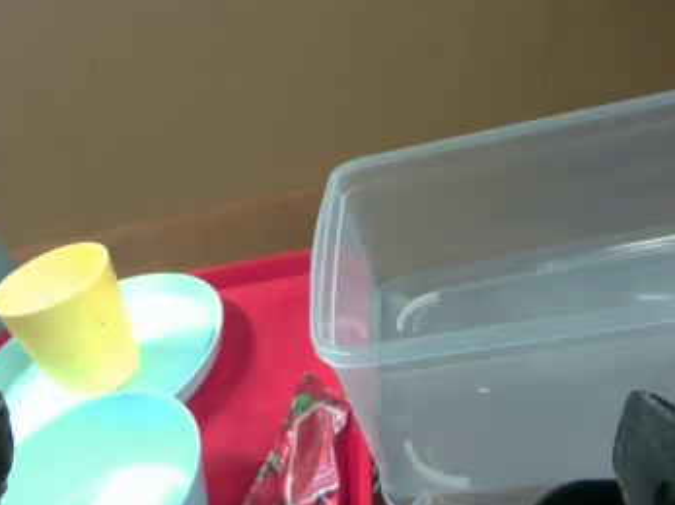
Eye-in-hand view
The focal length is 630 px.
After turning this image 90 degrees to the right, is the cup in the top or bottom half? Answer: top
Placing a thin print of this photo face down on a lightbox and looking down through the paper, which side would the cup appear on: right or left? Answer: right
